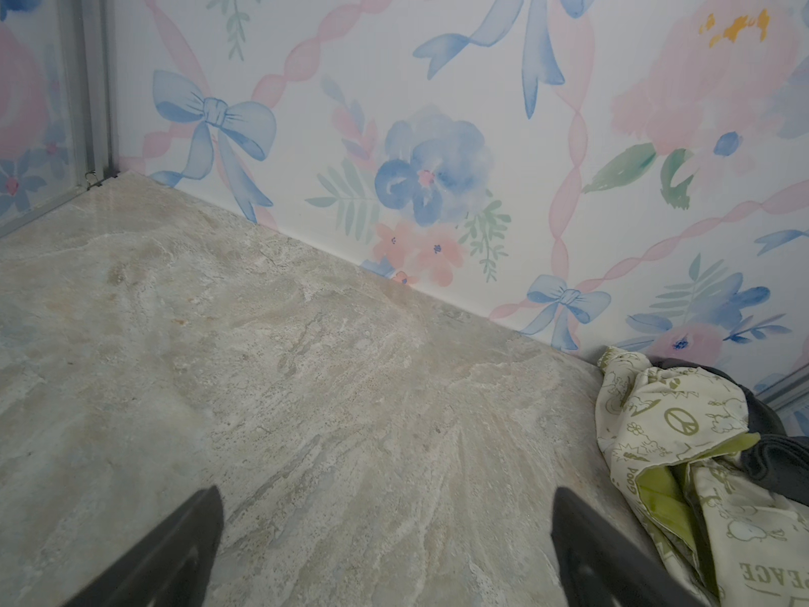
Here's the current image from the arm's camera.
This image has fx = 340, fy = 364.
Lateral offset, tool tip to the cloth @ (744, 545)? Answer in centimeters.
Right by 31.1cm
How far does the arm still need to advance before the fingertips are even with the cloth @ (744, 545)? Answer in centimeters.
11.2cm
